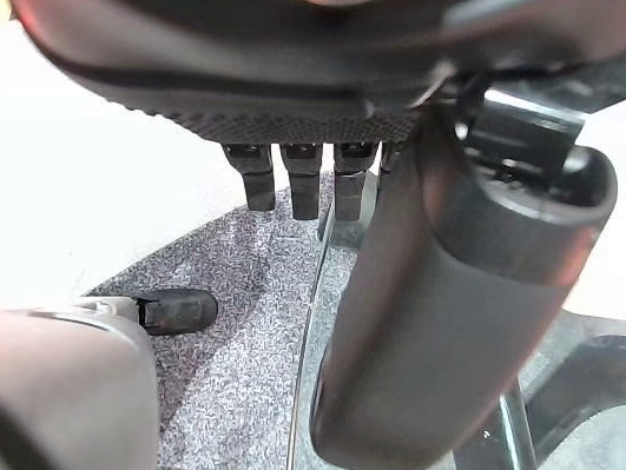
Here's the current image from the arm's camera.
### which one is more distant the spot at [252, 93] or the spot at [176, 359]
the spot at [176, 359]

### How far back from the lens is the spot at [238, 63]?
5.5 cm

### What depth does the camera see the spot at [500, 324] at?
6.1 cm

